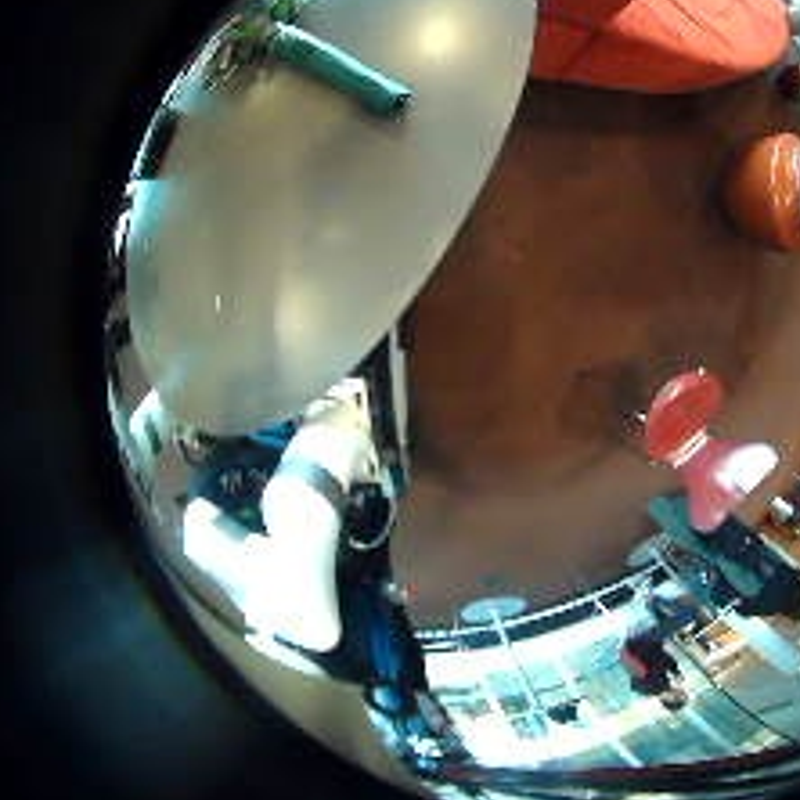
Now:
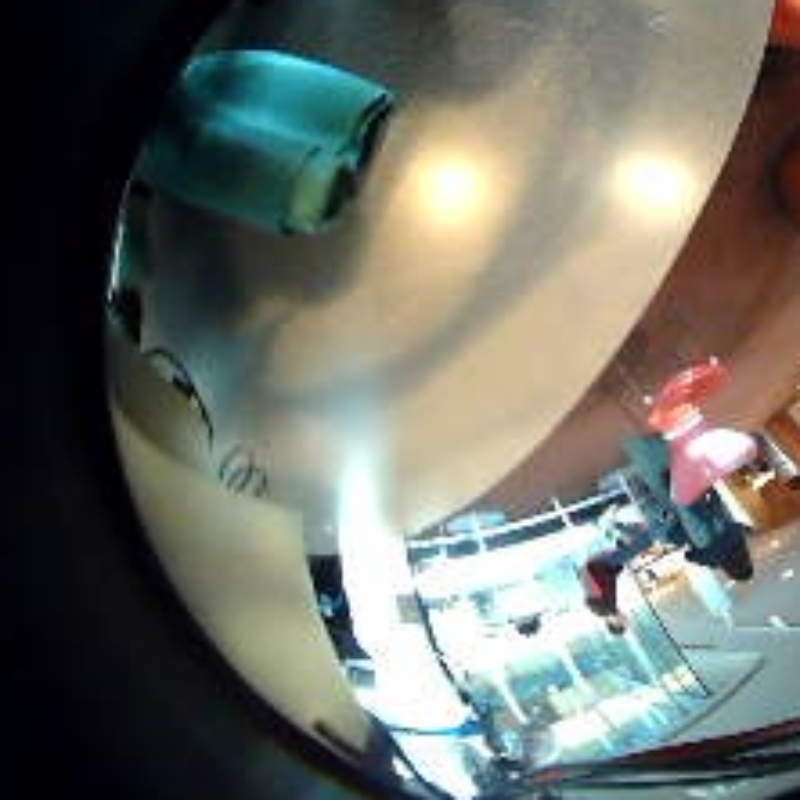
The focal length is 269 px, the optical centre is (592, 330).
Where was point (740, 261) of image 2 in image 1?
[711, 287]
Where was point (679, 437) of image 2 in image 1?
[688, 463]
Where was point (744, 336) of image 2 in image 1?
[744, 366]
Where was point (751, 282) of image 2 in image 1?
[730, 308]
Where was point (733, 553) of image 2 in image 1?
[790, 596]
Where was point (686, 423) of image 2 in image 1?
[693, 447]
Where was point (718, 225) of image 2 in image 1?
[677, 255]
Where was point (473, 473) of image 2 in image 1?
[414, 237]
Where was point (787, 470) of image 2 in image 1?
out of view
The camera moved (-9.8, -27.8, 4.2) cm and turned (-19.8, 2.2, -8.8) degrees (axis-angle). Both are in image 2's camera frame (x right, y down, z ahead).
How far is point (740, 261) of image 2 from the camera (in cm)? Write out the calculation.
Match in image 1: (711, 287)
Lens distortion: too large to triangulate
Estimated depth ≈ 138.9 cm
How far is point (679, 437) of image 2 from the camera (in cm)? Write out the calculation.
Match in image 1: (688, 463)
Lens distortion: too large to triangulate
Estimated depth ≈ 122.7 cm
